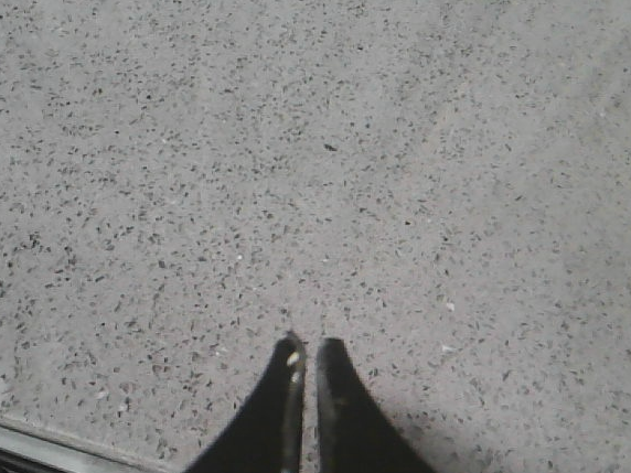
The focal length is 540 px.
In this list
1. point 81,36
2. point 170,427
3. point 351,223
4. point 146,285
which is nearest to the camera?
point 170,427

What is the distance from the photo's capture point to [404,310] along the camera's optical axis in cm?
24.0

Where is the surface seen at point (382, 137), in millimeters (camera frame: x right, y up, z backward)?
(35, 52, -284)

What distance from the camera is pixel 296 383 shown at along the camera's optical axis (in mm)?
92

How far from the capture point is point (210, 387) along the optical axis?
8.26 inches

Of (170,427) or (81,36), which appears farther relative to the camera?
(81,36)

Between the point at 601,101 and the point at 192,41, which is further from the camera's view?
the point at 601,101

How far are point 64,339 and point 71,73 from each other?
0.135 meters

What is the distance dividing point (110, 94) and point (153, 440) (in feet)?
0.538

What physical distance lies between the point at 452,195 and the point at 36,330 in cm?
19.7

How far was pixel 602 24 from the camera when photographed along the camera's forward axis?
1.177 ft

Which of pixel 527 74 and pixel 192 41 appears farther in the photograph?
pixel 527 74

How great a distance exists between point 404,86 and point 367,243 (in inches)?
4.13

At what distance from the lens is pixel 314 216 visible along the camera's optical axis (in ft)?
0.834

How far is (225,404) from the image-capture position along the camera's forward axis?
20.8 cm

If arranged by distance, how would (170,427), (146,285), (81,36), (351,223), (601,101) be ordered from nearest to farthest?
(170,427) → (146,285) → (351,223) → (81,36) → (601,101)

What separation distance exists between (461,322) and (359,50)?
0.166 metres

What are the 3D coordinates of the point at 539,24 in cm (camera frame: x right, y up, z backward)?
(14.3, 13.5, -34.9)

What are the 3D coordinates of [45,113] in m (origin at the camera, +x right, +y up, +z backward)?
(-0.126, 0.058, -0.253)

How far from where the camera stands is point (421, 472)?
6.8 cm

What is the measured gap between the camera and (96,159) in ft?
0.811

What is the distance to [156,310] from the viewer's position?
0.722 feet

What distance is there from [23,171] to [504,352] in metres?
0.225
